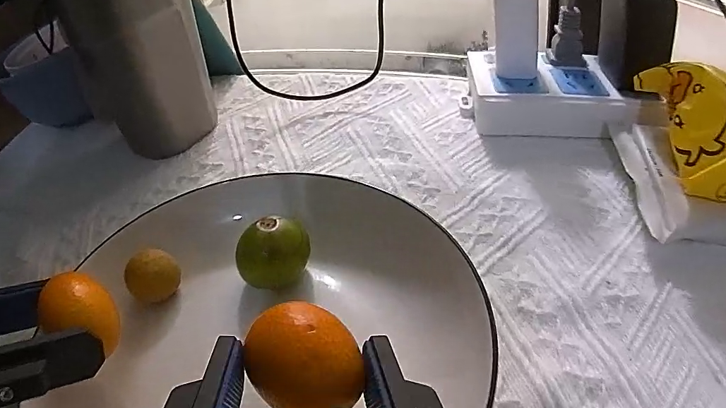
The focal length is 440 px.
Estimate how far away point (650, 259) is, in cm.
15.4
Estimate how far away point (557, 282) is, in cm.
16.2
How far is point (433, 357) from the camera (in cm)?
14.0
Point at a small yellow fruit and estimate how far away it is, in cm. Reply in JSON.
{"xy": [152, 275], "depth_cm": 18.2}
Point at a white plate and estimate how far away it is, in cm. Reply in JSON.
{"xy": [456, 280], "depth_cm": 14.6}
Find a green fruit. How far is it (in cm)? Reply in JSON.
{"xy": [272, 252], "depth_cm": 17.0}
